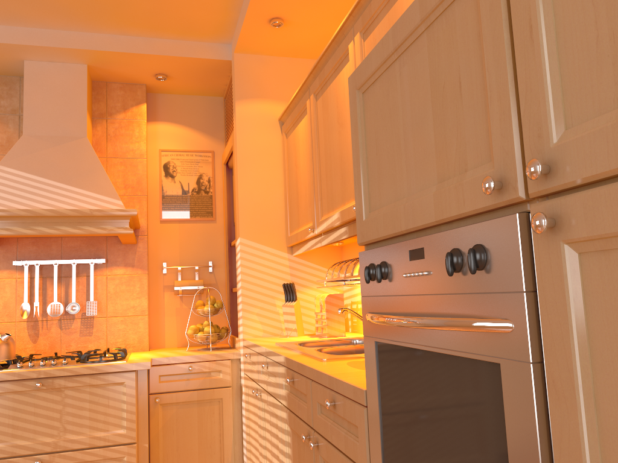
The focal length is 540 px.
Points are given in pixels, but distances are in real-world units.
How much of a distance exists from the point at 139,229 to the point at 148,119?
80 cm

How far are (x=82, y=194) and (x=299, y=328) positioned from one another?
1.38 meters

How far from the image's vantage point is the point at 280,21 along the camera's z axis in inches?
109

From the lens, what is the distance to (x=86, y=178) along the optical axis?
9.72ft

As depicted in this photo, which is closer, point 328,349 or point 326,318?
point 328,349

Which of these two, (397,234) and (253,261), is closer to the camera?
(397,234)

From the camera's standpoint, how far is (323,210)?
7.90 feet

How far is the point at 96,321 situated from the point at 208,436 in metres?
0.99

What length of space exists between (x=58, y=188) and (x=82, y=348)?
39.1 inches

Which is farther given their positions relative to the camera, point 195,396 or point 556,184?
point 195,396

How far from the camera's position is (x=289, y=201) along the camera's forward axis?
3.01 meters

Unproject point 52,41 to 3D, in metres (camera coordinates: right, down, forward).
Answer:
(-1.42, -1.05, 2.95)

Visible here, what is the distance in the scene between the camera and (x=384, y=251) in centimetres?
110

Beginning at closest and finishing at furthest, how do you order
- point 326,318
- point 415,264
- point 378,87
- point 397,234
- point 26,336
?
point 415,264
point 397,234
point 378,87
point 326,318
point 26,336

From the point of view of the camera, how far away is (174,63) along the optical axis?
10.6 feet

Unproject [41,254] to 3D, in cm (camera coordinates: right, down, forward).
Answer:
(-161, 14, 321)

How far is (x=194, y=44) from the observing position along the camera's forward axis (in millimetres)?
3172

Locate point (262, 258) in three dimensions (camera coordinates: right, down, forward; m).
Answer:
(-0.26, 0.15, 3.02)

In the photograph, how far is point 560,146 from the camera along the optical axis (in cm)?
62

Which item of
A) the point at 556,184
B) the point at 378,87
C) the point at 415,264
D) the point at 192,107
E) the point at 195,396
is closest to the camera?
the point at 556,184

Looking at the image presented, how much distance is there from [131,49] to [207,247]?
133 centimetres

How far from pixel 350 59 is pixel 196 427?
2.08m

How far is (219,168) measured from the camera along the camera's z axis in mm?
3726
